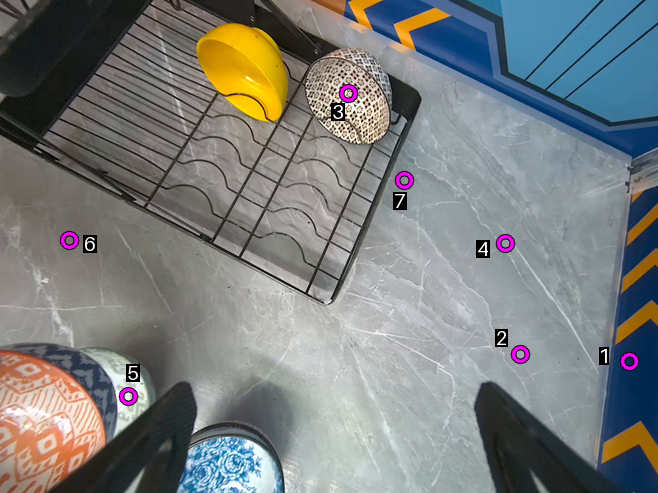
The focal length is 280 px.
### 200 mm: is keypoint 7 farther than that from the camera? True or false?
true

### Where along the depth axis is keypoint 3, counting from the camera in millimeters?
Depth: 304 mm.

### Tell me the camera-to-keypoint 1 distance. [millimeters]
Roughly 405 mm.

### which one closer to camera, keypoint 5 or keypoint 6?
Keypoint 5.

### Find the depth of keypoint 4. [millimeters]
Depth: 398 mm.

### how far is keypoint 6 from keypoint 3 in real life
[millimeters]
The distance is about 374 mm.

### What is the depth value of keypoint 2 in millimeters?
The depth is 371 mm.

